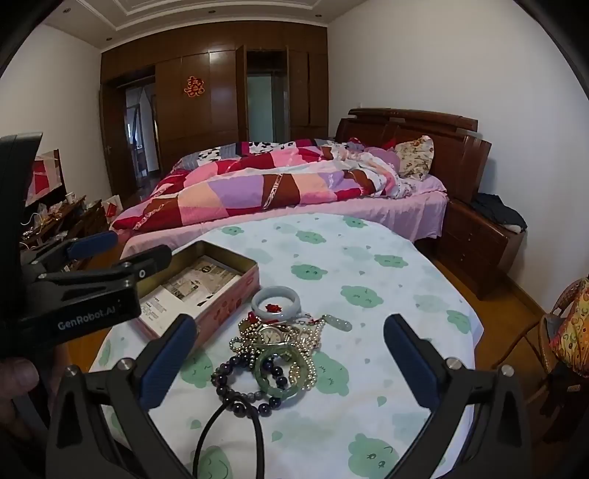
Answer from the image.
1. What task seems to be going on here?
Sorting jewelry into a box
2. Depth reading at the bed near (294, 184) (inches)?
approximately 42.7 in
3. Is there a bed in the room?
Yes, there is a bed in the room.
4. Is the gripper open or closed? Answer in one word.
Open
